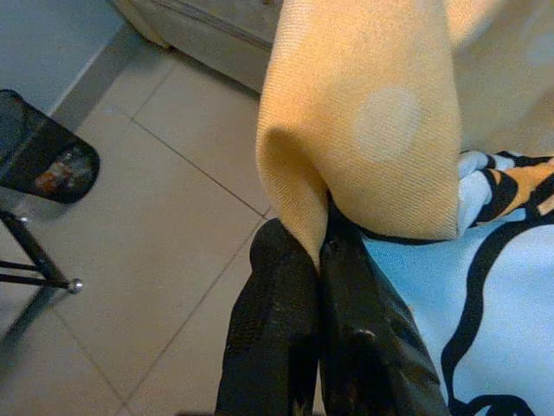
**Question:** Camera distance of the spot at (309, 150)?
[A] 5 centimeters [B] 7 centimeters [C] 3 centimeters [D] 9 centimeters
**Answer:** [B]

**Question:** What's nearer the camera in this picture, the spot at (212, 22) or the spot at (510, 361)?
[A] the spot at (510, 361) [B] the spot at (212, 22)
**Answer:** [A]

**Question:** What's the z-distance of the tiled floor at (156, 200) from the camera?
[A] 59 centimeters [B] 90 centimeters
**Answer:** [B]

